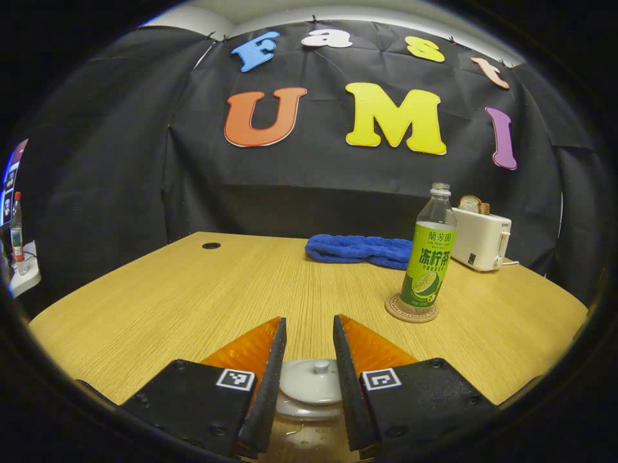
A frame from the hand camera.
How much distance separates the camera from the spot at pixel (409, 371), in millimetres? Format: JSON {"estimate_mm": 60}
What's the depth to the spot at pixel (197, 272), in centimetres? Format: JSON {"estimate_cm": 36.4}
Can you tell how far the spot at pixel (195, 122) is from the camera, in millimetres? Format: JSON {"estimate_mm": 624}
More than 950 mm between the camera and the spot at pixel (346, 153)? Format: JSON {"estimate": false}
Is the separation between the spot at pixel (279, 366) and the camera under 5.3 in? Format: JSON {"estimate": true}
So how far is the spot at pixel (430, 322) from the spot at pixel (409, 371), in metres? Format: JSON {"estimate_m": 0.226}
